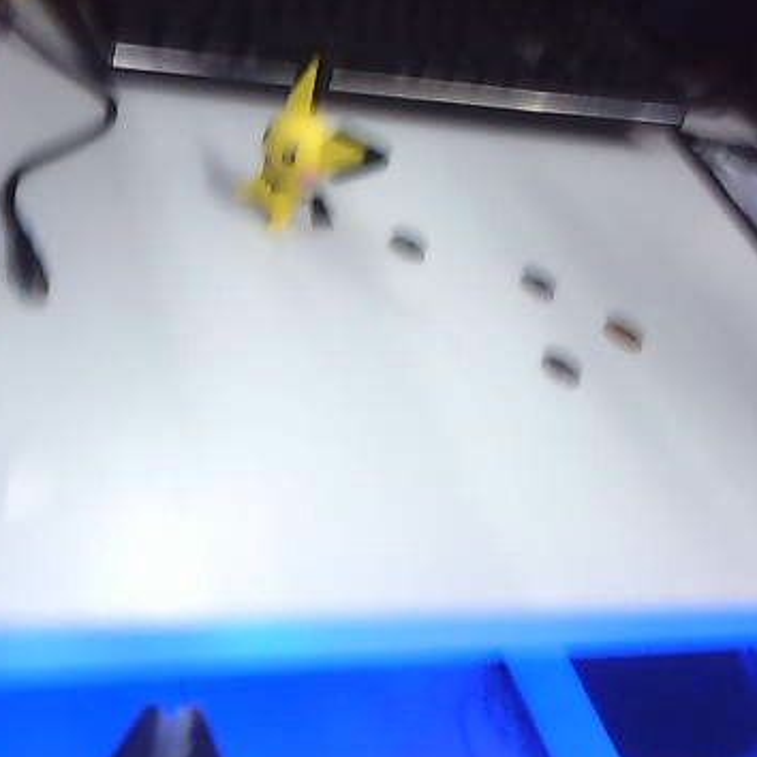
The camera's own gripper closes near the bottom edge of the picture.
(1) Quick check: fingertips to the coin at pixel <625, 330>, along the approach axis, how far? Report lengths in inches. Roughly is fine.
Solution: Roughly 14 in.
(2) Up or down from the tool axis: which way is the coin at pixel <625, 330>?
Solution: It's down in the gripper's frame.
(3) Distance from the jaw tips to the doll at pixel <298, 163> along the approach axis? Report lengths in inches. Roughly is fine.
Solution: Still 13 in.
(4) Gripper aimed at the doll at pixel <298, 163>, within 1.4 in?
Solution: No
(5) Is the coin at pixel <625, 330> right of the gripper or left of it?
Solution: Right.
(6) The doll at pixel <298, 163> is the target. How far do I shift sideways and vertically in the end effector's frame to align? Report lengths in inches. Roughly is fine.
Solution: Go 1 in to the right and 2 in down.
